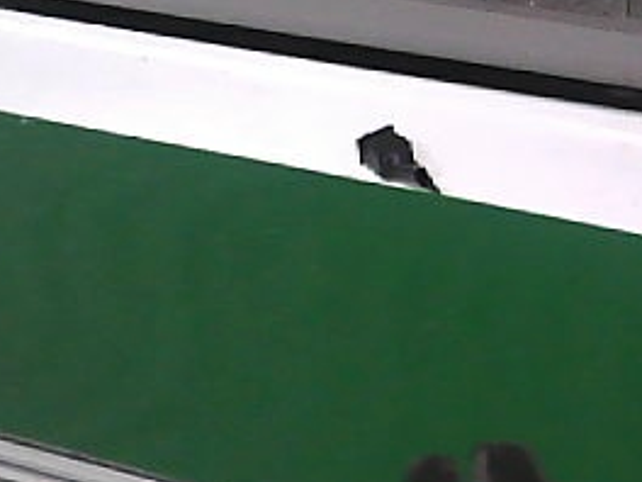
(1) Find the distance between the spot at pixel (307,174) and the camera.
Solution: From where the picture was taken, the spot at pixel (307,174) is about 461 mm away.
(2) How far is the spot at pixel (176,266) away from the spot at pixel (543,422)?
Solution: Straight-line distance, the spot at pixel (176,266) to the spot at pixel (543,422): 145 mm.
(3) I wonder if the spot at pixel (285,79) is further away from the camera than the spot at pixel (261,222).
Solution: yes
